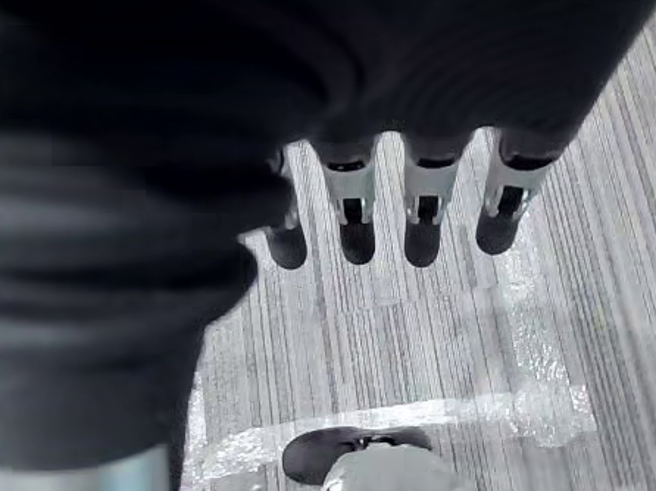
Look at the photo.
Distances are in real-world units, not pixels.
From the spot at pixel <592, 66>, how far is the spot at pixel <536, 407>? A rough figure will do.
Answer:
Around 56 cm, point to point.
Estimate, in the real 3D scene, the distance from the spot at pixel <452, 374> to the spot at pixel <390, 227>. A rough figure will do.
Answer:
My estimate is 21 cm.
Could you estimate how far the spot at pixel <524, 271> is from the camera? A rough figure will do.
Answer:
58 cm.
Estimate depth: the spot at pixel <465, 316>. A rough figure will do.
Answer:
The spot at pixel <465, 316> sits about 58 cm away.
